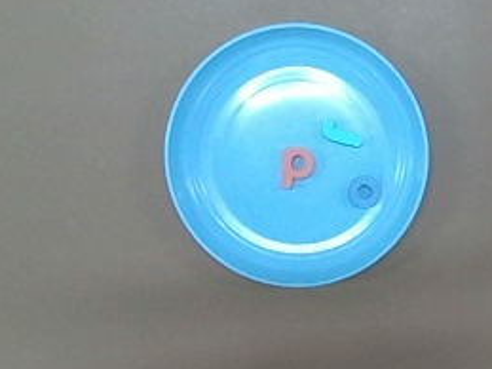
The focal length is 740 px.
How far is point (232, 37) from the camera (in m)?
0.565
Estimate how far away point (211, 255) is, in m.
0.585
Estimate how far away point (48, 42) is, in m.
0.564
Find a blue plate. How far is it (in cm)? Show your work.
Pixel: (299, 132)
Edges: (297, 23), (297, 286)
Span in pixels = 286 - 23 = 263 px
Physical span ≈ 19.7 cm
Distance = focal length * physical span / span in pixels = 740 * 19.7 / 263 = 55.4 cm
